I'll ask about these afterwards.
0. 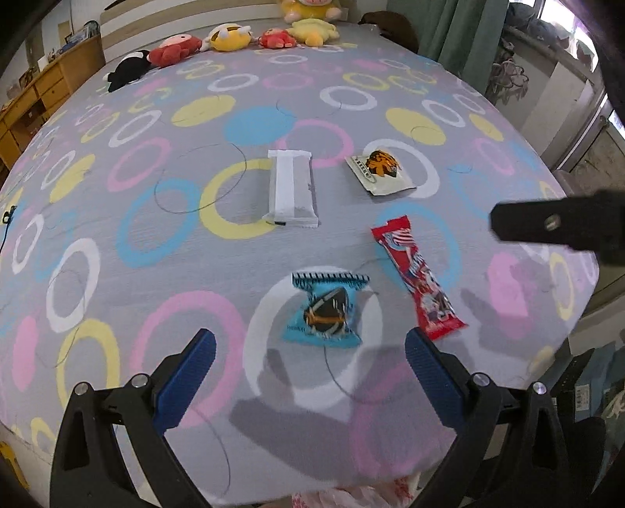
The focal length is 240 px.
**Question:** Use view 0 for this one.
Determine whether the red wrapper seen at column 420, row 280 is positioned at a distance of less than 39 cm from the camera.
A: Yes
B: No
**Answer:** A: Yes

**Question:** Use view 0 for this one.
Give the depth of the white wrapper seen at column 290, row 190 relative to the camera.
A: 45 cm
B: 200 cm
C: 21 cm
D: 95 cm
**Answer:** C: 21 cm

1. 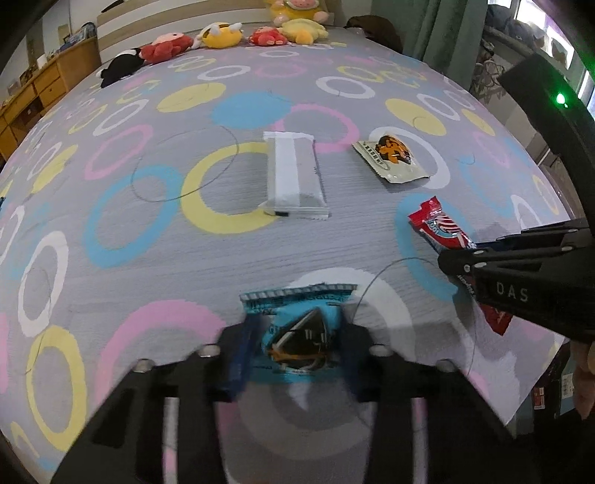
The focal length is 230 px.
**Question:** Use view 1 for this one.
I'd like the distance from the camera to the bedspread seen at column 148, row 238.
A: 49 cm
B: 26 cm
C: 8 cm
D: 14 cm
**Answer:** D: 14 cm

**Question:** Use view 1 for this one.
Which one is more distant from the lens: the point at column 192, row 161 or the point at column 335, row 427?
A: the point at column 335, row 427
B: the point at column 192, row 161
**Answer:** B: the point at column 192, row 161

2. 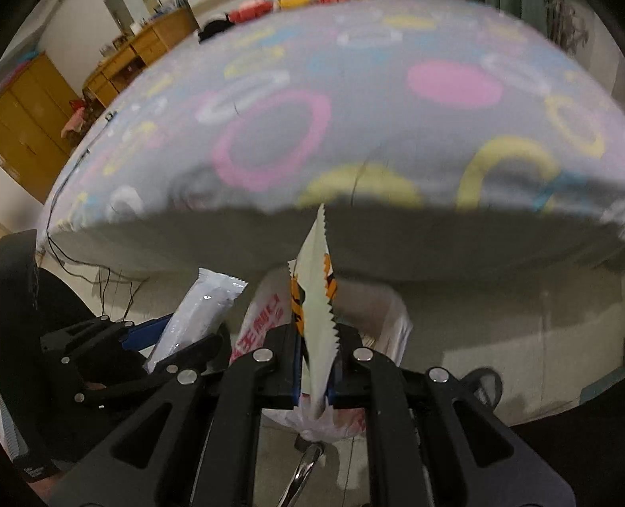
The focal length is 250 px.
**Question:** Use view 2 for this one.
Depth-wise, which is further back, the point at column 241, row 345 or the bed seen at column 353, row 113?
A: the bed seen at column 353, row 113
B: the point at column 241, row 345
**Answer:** B: the point at column 241, row 345

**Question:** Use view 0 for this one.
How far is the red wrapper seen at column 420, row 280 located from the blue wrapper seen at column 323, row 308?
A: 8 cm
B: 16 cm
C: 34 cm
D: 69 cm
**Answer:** A: 8 cm

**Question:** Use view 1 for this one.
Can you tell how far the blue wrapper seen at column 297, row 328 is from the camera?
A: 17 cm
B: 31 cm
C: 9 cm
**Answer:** C: 9 cm

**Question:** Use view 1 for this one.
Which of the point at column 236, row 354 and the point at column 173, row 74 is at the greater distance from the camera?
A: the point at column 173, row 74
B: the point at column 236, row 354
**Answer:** A: the point at column 173, row 74

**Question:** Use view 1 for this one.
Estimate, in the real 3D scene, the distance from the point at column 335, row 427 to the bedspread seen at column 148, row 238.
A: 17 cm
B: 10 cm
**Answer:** A: 17 cm

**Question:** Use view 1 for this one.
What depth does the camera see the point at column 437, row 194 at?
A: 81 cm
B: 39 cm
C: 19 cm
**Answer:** C: 19 cm

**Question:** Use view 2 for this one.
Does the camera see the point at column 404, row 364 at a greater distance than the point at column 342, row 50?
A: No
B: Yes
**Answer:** B: Yes

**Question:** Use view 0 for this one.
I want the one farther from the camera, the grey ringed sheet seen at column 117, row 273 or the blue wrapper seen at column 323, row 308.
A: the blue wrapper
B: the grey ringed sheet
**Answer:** B: the grey ringed sheet

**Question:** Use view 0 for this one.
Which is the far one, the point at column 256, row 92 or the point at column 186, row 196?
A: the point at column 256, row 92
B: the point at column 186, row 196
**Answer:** A: the point at column 256, row 92

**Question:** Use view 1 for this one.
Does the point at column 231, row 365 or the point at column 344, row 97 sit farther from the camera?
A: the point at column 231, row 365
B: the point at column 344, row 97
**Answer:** B: the point at column 344, row 97

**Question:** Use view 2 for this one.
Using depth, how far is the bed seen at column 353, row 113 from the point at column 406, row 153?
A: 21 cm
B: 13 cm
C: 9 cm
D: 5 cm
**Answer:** D: 5 cm

